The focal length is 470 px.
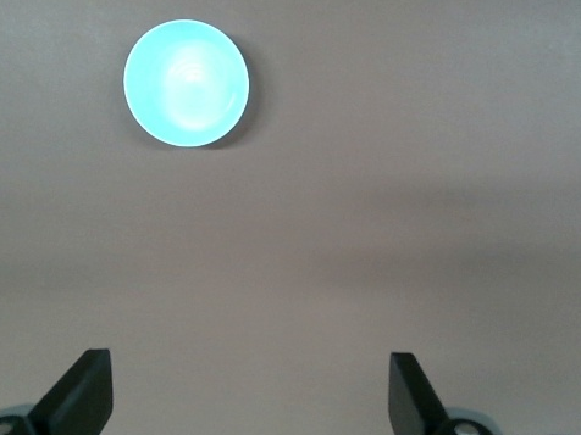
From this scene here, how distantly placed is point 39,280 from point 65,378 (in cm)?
45.9

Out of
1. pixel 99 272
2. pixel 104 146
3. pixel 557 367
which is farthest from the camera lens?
pixel 557 367

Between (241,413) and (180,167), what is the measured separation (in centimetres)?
30.3

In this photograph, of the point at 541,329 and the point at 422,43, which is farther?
the point at 541,329

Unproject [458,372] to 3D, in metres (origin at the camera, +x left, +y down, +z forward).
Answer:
(-0.198, 0.183, 0.568)

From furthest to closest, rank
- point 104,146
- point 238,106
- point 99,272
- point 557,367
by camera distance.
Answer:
point 557,367
point 99,272
point 104,146
point 238,106

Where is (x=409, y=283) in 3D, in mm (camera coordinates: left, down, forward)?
(-135, 74, 542)

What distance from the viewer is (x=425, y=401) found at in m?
0.121

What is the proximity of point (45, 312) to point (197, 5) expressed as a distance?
1.250 feet

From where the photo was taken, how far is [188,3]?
1.532ft

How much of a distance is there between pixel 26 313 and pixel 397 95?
0.482m

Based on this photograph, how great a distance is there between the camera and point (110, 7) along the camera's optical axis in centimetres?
46.7

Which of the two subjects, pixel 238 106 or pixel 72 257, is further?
pixel 72 257

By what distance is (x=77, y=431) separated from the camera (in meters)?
0.127

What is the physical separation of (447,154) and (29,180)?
0.454 meters

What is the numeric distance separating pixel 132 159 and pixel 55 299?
18.7 centimetres

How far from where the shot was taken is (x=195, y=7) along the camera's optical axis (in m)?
0.468

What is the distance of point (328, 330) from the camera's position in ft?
1.815

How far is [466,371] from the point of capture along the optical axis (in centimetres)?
56.8

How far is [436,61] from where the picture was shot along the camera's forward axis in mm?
485

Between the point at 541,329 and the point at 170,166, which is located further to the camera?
the point at 541,329

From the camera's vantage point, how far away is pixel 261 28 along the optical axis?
47.4 cm

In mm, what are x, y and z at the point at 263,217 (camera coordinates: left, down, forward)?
(30, -1, 521)
